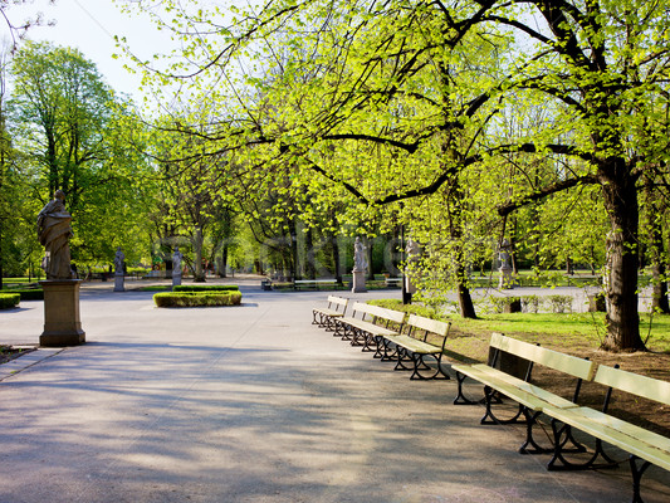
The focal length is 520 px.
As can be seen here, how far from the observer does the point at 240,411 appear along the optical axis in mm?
5526

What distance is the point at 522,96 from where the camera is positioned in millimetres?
8258

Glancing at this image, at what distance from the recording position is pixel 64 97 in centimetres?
3260

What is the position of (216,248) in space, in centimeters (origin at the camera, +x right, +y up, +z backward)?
(-1173, 31, -5151)

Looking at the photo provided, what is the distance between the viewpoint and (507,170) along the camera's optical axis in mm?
11147

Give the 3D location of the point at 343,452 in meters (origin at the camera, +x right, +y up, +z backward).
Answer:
(0.07, -1.68, -4.37)

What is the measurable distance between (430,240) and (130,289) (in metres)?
27.1

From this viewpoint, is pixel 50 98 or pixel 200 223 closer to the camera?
pixel 50 98

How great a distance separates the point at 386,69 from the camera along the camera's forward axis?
915 centimetres

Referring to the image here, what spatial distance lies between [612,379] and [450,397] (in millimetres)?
2369

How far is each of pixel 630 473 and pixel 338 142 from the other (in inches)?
306

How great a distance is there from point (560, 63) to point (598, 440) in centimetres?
530

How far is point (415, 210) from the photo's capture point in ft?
38.1

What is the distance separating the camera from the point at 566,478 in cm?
393

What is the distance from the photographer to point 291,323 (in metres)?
14.0

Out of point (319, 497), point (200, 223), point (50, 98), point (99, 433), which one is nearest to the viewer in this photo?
point (319, 497)

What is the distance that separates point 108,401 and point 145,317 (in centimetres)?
1054

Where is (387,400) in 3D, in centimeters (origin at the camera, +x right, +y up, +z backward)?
(62, -174, -609)

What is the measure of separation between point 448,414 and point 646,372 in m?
3.31

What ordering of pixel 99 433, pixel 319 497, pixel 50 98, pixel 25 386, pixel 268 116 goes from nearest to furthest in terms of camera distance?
1. pixel 319 497
2. pixel 99 433
3. pixel 25 386
4. pixel 268 116
5. pixel 50 98

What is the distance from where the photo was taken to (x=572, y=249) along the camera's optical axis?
30.1ft
